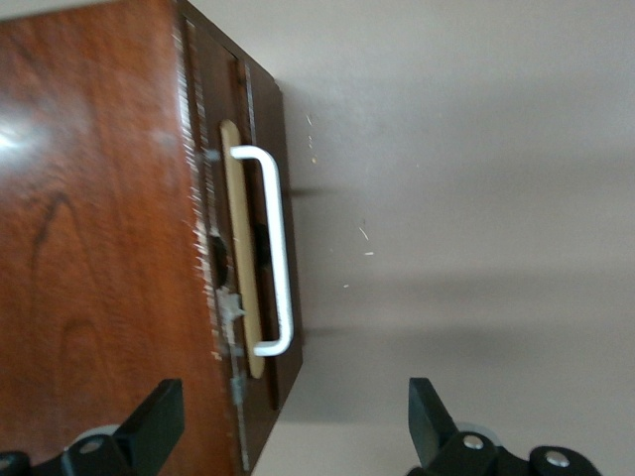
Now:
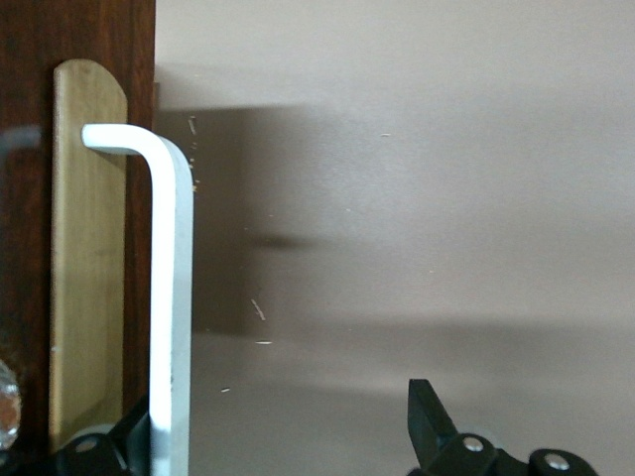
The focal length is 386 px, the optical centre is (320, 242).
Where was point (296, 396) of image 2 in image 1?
[392, 284]
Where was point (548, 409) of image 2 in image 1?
[547, 272]
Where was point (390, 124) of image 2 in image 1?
[441, 107]
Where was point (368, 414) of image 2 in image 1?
[438, 289]
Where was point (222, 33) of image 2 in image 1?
[324, 54]
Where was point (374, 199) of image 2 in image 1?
[434, 157]
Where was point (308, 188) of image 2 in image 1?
[390, 154]
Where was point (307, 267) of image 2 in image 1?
[393, 203]
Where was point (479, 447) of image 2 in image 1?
on the gripper
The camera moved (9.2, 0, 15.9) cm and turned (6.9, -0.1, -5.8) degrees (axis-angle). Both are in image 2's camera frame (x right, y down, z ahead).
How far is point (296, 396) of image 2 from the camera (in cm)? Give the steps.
Same point in image 1: (392, 284)
Lens distortion: small
Without the rotation = (392, 284) rotated by (-6.9, 0.1, 5.8) degrees = (387, 339)
Shift in x = 387 − 296 = 91 px
Pixels from centre = 387 − 320 = 67 px
Depth = (focal length × move right − pixels from centre × move ahead) / shift = (386 × 9.2 − 67 × 15.9) / 91 = (3551.2 − 1065.3) / 91 = 2485.9 / 91 = 27.3 cm
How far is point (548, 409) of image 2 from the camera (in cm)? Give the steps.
Same point in image 1: (547, 272)
Lens distortion: small
Without the rotation = (547, 272) rotated by (-6.9, 0.1, 5.8) degrees = (546, 343)
Shift in y = 343 − 409 = -66 px
Pixels from centre = 343 − 242 = 101 px
Depth = (focal length × move down − pixels from centre × move ahead) / shift = (386 × 0 − 101 × 15.9) / (-66) = (0 − 1605.9) / (-66) = -1605.9 / (-66) = 24.3 cm
